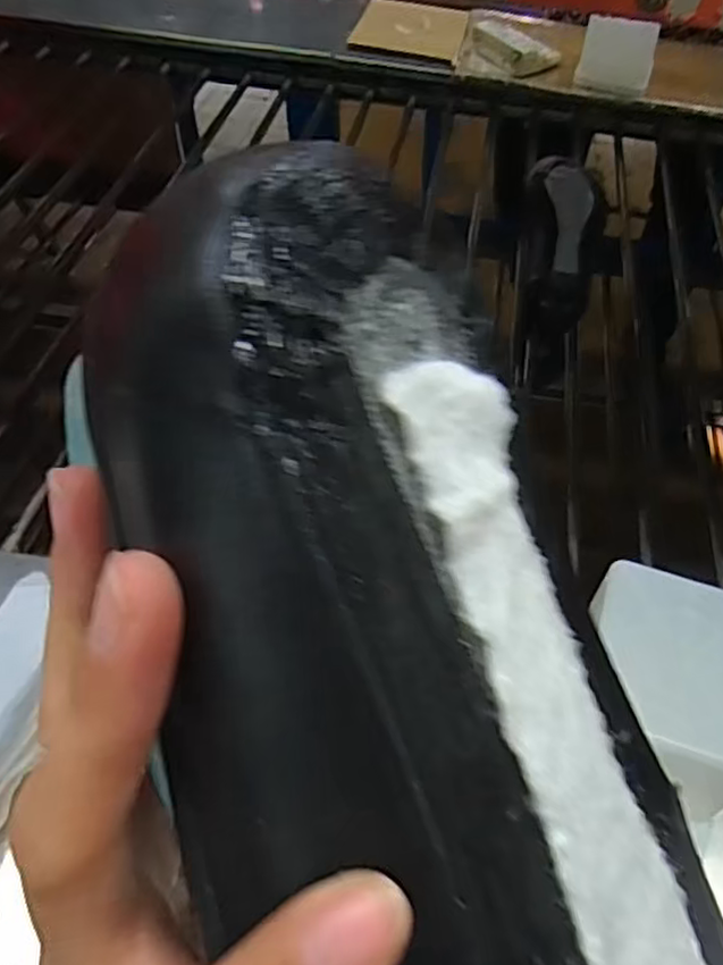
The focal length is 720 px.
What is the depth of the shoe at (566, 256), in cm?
83.5
